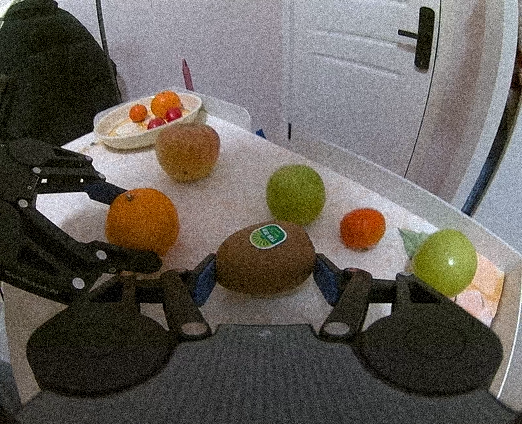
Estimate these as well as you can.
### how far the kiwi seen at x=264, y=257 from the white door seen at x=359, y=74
My estimate is 45.2 inches.

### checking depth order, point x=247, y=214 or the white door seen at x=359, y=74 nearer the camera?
Should be point x=247, y=214.

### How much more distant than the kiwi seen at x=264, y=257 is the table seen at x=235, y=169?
6.5 inches.

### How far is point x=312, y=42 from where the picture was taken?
Point x=312, y=42 sits about 41.2 inches away.

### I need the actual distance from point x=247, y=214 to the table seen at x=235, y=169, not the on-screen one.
It comes to 3.1 inches.

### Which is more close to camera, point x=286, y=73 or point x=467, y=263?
Point x=467, y=263 is the nearer one.

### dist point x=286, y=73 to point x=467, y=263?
About 54.8 inches apart.

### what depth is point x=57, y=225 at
The camera is 8.5 inches from point x=57, y=225.

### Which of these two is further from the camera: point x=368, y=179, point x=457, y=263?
Point x=368, y=179 is further.

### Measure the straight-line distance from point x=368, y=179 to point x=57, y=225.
approx 14.4 inches

